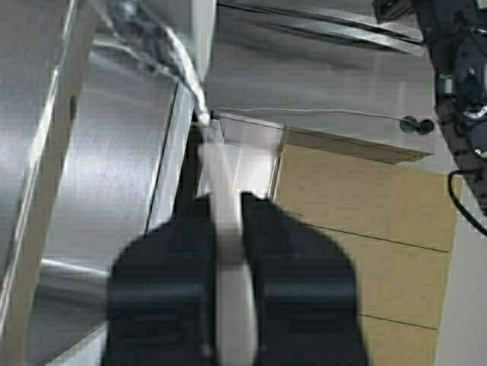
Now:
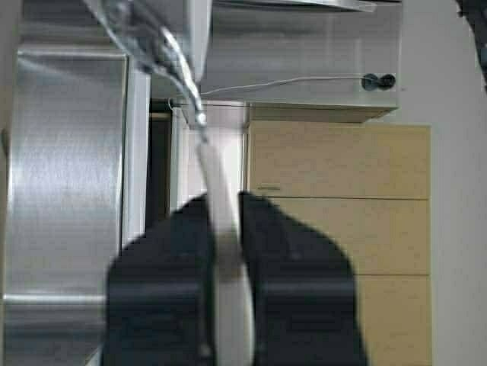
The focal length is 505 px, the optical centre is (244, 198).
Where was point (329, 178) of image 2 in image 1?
[353, 214]
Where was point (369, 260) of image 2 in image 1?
[381, 302]
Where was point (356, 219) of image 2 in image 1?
[374, 259]
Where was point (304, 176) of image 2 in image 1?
[329, 208]
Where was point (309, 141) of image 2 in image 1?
[339, 174]
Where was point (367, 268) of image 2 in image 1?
[379, 312]
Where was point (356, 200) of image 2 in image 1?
[377, 240]
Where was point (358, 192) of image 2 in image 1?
[380, 232]
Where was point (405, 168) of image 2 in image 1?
[431, 216]
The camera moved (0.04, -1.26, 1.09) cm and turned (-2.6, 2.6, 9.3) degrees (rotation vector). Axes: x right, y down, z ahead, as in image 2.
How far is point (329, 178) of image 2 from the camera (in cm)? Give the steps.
Same point in image 1: (353, 214)
Lens distortion: small
Without the rotation = (353, 214) rotated by (2.6, -2.6, -9.3) degrees = (329, 175)
Disparity in y = 175 - 178 = -3 px, too small to triangulate
Depth by eye ~ 181.3 cm
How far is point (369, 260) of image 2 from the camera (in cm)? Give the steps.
Same point in image 1: (381, 302)
Lens distortion: small
Without the rotation = (381, 302) rotated by (2.6, -2.6, -9.3) degrees = (369, 256)
Disparity in y = 256 - 260 = -4 px, too small to triangulate
Depth by eye ~ 182.7 cm
